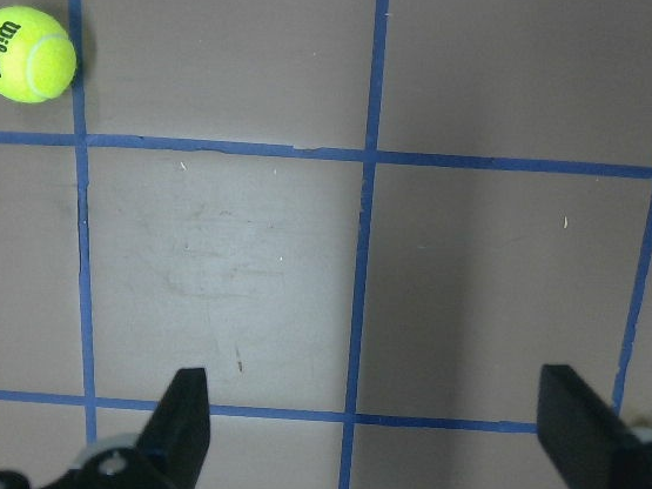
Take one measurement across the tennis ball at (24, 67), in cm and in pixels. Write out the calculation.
Physical size ~ 6.4 cm
Edges: (24, 7), (24, 101)
Size in the image = 101 - 7 = 94 px
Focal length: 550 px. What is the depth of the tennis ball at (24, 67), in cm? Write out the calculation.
Depth = focal length * physical size / size in the image = 550 * 6.4 / 94 = 37.4 cm
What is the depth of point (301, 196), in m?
0.456
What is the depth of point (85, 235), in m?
0.466
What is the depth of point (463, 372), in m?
0.488
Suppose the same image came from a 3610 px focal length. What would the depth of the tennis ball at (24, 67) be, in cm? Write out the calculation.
Depth = focal length * physical size / size in the image = 3610 * 6.4 / 94 = 245.8 cm
